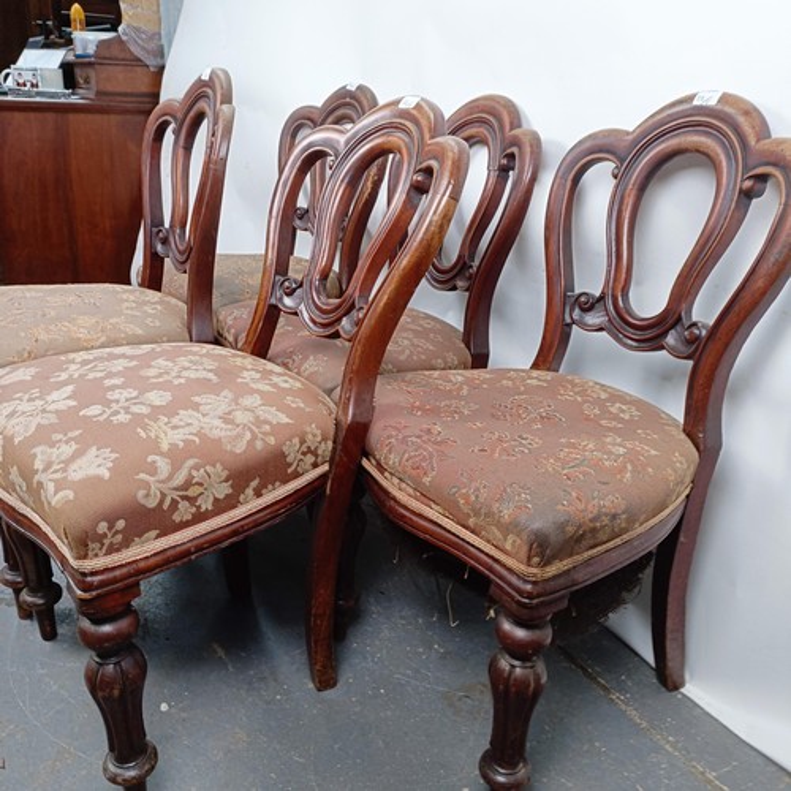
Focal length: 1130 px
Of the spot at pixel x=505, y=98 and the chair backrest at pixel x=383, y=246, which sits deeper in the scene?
the spot at pixel x=505, y=98
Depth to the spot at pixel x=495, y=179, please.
2.0m
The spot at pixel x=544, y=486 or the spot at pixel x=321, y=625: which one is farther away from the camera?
the spot at pixel x=321, y=625
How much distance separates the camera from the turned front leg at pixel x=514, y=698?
1.5m
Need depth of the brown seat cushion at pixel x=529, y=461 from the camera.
1.5m
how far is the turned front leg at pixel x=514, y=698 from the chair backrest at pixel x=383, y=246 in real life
0.6m
